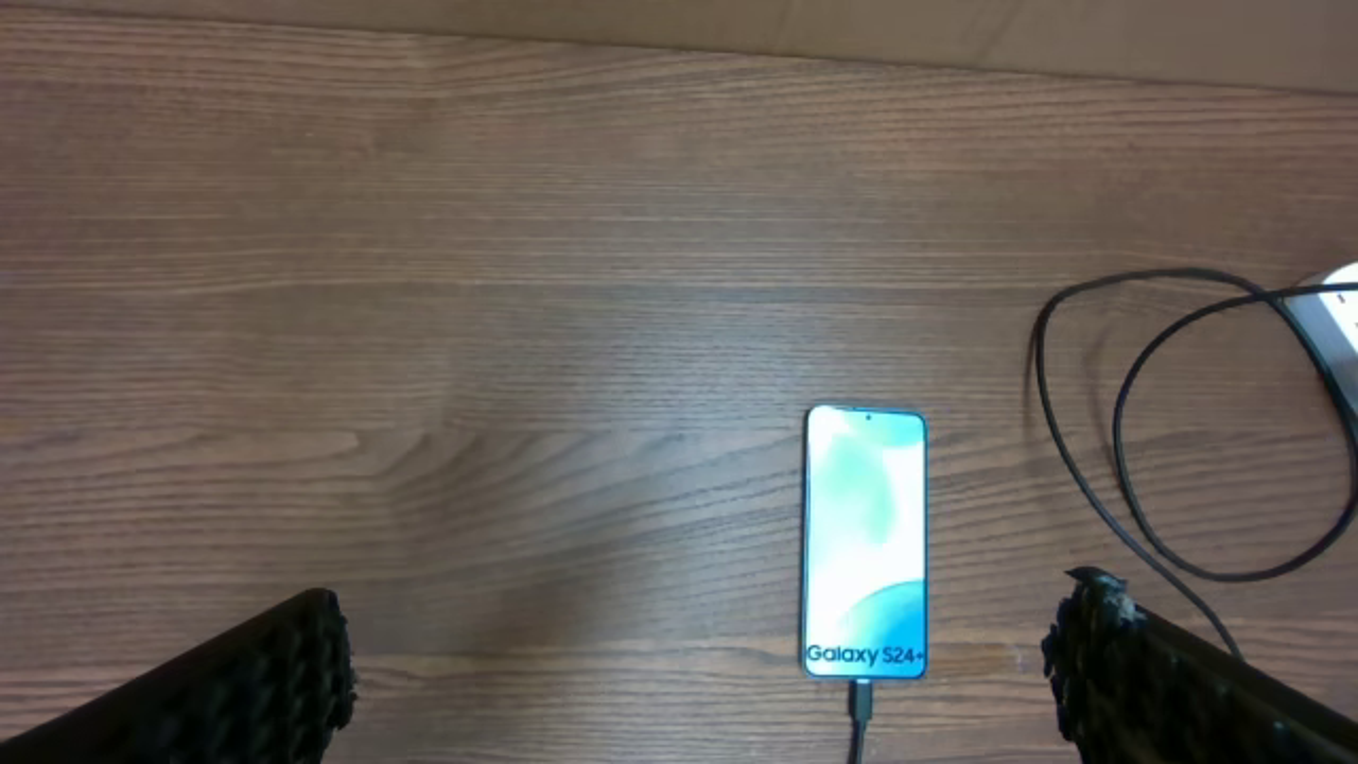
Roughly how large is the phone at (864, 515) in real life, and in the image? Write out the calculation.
True span: about 15.8 cm
Edge pixels: (864, 408), (864, 678)
Span in pixels = 678 - 408 = 270 px
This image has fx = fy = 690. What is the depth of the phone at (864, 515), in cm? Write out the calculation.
Depth = focal length * true span / span in pixels = 690 * 15.8 / 270 = 40.4 cm
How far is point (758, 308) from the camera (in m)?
0.435
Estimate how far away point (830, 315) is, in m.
0.440
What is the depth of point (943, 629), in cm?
41.7
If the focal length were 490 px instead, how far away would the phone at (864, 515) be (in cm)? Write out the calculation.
Depth = focal length * true span / span in pixels = 490 * 15.8 / 270 = 28.7 cm
